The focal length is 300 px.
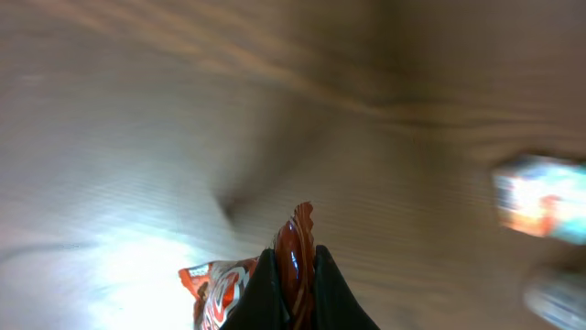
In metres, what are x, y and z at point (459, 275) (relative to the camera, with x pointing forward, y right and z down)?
(0.350, 0.201, 0.133)

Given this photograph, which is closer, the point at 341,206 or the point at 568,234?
the point at 341,206

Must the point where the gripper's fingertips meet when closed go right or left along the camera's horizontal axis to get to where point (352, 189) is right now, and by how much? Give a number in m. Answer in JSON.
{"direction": "right", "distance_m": 0.064}

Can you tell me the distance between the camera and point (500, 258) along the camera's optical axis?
360mm

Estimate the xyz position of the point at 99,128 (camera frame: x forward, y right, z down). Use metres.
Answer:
(0.249, -0.161, -0.030)

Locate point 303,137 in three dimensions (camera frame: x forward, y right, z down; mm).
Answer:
(287, 13, -25)

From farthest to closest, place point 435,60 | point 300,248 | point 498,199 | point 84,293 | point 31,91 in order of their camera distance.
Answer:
point 498,199 > point 435,60 > point 84,293 > point 31,91 > point 300,248

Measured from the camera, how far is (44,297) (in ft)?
0.850

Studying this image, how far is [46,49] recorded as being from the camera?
233 millimetres

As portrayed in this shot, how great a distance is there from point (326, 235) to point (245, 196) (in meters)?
0.093

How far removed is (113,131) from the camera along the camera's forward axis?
0.826ft

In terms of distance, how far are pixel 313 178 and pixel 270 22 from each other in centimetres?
15.0

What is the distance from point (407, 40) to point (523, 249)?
0.295m

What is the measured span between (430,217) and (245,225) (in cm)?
20.4

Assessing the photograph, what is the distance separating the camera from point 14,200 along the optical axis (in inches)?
9.61

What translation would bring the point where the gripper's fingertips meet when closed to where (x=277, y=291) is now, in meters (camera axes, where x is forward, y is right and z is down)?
(-0.028, -0.003, -0.006)

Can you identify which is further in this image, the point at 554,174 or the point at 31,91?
the point at 554,174

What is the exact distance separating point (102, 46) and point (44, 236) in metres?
0.169

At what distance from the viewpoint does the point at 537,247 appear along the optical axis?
0.370m

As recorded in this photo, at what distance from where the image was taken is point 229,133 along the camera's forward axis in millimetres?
272

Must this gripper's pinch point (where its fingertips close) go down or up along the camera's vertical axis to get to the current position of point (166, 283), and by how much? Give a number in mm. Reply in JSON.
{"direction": "down", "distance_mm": 79}

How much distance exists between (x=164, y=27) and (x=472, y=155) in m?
0.338

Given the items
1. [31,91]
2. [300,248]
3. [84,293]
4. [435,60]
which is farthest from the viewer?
[435,60]

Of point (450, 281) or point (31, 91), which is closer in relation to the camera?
point (31, 91)

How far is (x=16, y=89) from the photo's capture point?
0.233 m

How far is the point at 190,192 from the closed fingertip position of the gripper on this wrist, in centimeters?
19.9

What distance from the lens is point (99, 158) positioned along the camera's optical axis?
252 millimetres
